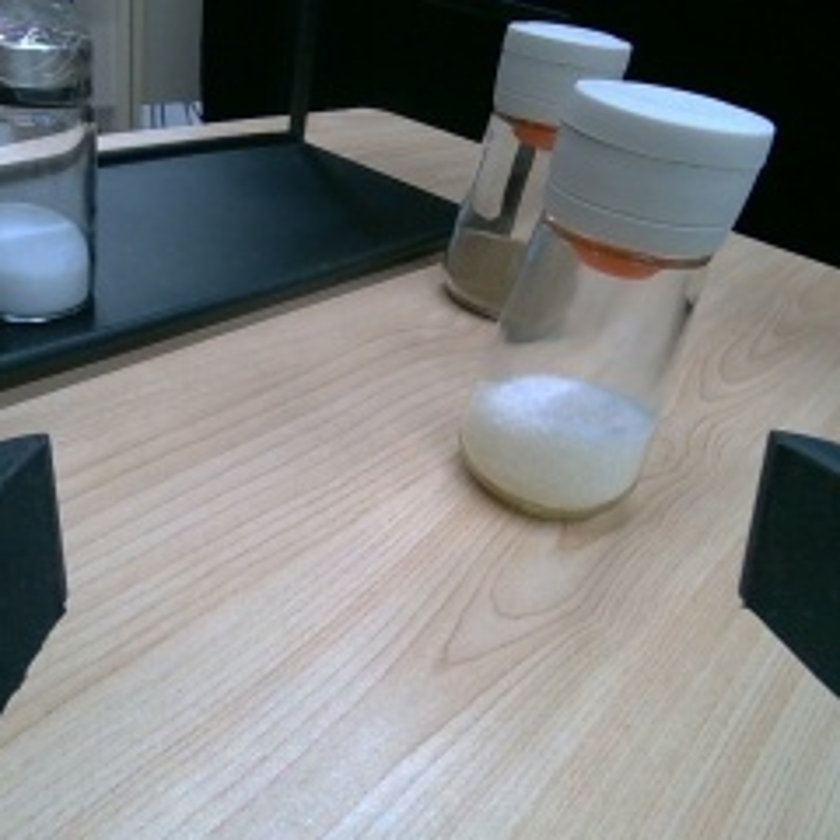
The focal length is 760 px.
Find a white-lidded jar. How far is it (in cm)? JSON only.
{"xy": [659, 148], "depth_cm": 19.7}
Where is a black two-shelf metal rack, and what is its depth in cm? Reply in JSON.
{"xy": [250, 218], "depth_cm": 44.0}
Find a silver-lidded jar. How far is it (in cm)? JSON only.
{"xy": [12, 47], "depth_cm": 25.6}
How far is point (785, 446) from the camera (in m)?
0.088
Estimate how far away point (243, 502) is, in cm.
25.0
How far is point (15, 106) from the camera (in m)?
0.270
